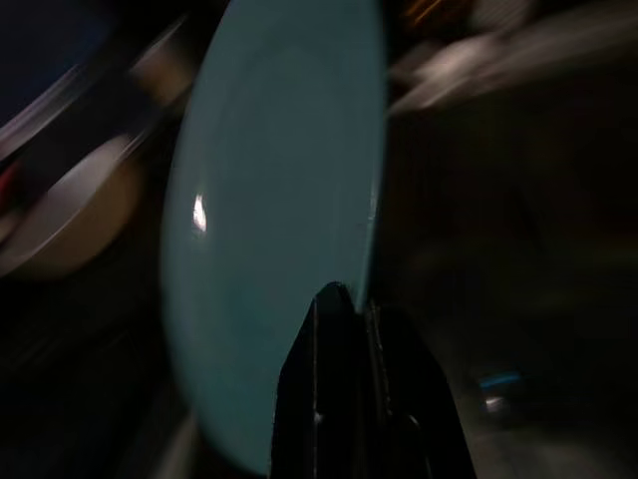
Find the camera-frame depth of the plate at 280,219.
Estimated at 163 millimetres.
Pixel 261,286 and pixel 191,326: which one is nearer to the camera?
Pixel 261,286, it seems.
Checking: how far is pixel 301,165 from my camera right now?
It's roughly 152 millimetres from the lens.
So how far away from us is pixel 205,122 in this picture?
Roughly 218 millimetres from the viewpoint.
